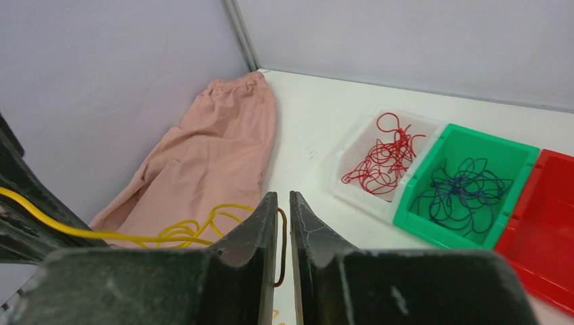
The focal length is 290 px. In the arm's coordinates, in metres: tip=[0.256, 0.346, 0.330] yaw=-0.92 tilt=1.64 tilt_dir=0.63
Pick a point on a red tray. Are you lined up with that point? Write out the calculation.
Red tray: at (535, 245)
Where the gripper would land if it went straight down: below the image
Offset right in the image: about 0.260 m
Offset up in the image: about 0.095 m
Image right, in the arm's axes = (cos(yaw), sin(yaw)) = (cos(-0.92), sin(-0.92)) = (0.606, -0.796)
Image up, in the arm's axes = (-sin(yaw), cos(yaw)) = (0.796, 0.606)
Move = offset right * image right + offset up * image up = 0.260 * (0.606, -0.796) + 0.095 * (0.796, 0.606) = (0.233, -0.149) m
Target = tip + move = (0.256, 0.346) + (0.233, -0.149) = (0.489, 0.197) m
Length of the move = sqrt(0.233^2 + (-0.149)^2) = 0.277 m
Lined up (within 0.02 m)? 0.277 >= 0.02, so no
